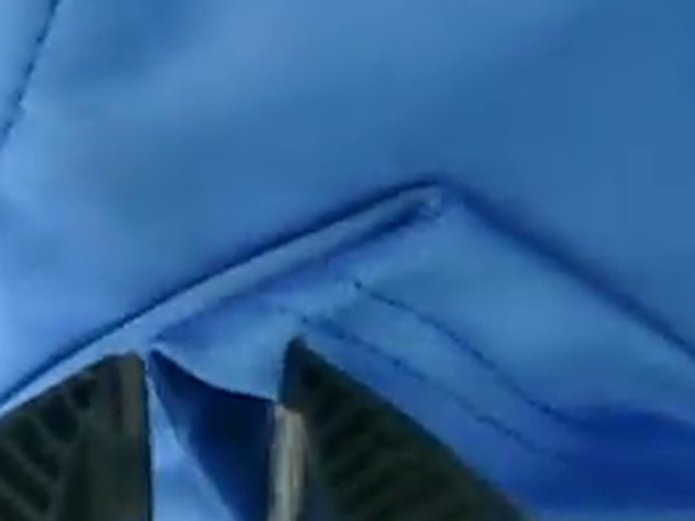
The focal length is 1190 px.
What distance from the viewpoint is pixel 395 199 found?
14.1cm

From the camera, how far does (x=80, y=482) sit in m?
0.113

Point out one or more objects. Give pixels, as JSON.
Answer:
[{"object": "blue shirt", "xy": [495, 33]}]

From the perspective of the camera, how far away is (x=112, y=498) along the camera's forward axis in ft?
0.392

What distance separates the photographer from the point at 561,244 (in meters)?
0.148

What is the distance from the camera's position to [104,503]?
0.119m

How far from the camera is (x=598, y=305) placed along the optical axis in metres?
0.150

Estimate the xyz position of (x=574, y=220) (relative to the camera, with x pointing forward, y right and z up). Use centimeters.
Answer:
(14.8, 2.7, 0.5)

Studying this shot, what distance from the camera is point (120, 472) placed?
0.392 ft

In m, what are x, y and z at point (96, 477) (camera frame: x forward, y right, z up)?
(0.117, -0.025, -0.021)

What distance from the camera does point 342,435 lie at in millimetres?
118
